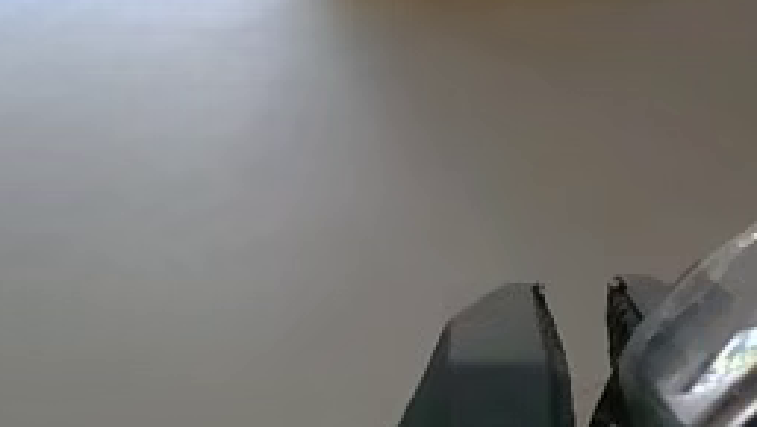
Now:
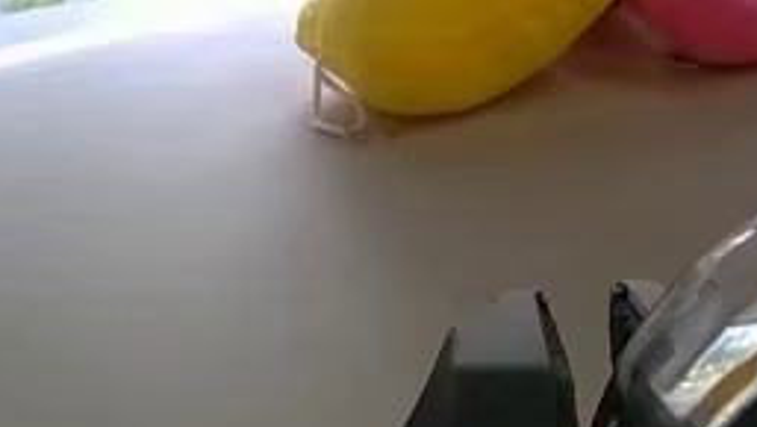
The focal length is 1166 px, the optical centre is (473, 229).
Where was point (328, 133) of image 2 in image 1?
out of view
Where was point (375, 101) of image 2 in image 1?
out of view
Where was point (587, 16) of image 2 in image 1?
out of view
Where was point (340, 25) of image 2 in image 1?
out of view
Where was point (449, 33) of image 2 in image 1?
out of view
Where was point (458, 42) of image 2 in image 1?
out of view
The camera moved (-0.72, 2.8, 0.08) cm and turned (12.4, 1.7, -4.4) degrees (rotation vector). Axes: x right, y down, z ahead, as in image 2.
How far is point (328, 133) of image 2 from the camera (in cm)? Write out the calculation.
Same point in image 1: out of view, so can't triangulate
Depth ~ 35.0 cm
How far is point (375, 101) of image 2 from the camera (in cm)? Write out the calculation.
Same point in image 1: out of view, so can't triangulate
Depth ~ 35.1 cm
